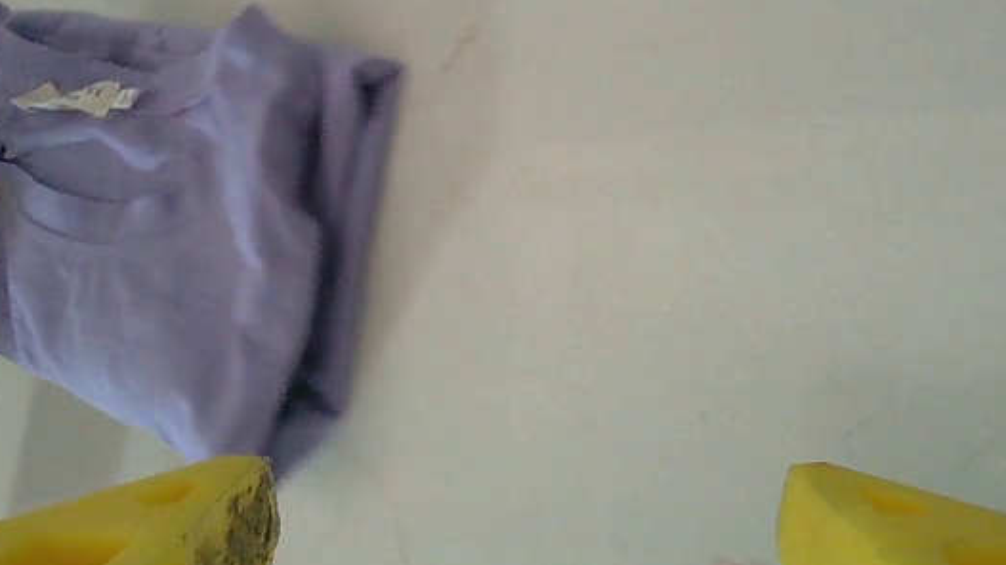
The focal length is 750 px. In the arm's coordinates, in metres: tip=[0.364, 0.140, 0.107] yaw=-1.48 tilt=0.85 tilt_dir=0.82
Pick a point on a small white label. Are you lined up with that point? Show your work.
Small white label: pixel (79, 98)
Spot straight below the gripper: (777, 420)
Error right in the image ≈ -0.262 m
Error up in the image ≈ 0.110 m
Image right, in the arm's axes = (cos(yaw), sin(yaw)) = (cos(-1.48), sin(-1.48)) = (0.091, -0.996)
Image up, in the arm's axes = (-sin(yaw), cos(yaw)) = (0.996, 0.091)
Move = error right * image right + error up * image up = -0.262 * (0.091, -0.996) + 0.110 * (0.996, 0.091) = (0.086, 0.271) m
New position = tip + move = (0.364, 0.140) + (0.086, 0.271) = (0.450, 0.411) m
Length of the move = sqrt(0.086^2 + 0.271^2) = 0.284 m
Lined up (within 0.02 m)? 0.284 >= 0.02, so no
